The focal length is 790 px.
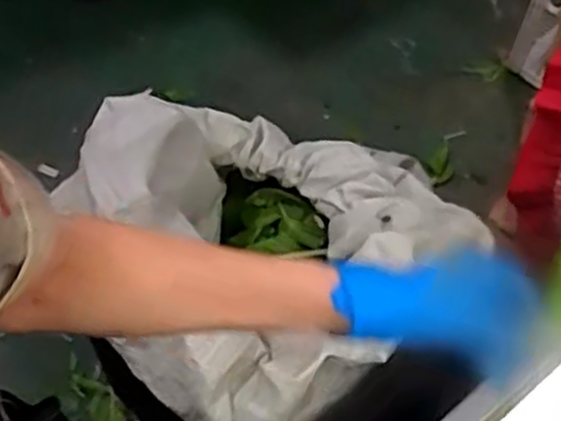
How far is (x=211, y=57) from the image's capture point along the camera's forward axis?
197.0cm

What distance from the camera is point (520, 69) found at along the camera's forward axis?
187.2cm

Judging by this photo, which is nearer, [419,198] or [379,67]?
[419,198]

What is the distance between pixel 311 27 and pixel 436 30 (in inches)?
13.74

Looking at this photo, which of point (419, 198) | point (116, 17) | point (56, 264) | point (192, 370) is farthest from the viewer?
point (116, 17)

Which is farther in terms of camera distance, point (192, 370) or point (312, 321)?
point (192, 370)

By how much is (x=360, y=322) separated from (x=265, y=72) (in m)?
1.57

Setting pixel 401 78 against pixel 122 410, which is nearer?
pixel 122 410

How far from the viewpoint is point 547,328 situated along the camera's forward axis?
0.52 m

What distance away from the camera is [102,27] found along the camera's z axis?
190.3cm

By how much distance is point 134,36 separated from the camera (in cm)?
193.8

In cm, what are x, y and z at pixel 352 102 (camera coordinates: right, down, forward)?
(18.0, -26.8, 194.3)

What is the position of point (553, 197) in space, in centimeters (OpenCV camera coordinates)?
(36.1, -1.7, 102.5)

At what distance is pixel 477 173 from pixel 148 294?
4.719 feet

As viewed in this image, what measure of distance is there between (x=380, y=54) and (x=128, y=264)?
161.9cm

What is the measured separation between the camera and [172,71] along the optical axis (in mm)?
1936

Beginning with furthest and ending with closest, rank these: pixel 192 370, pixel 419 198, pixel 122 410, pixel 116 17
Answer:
pixel 116 17
pixel 122 410
pixel 419 198
pixel 192 370

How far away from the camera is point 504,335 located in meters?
0.52

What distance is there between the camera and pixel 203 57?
1.97 metres

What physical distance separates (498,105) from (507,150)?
15.4cm

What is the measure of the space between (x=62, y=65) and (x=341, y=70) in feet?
2.25

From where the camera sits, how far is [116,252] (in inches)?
18.49

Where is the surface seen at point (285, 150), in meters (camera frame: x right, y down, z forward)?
(0.007, -0.083, 1.088)
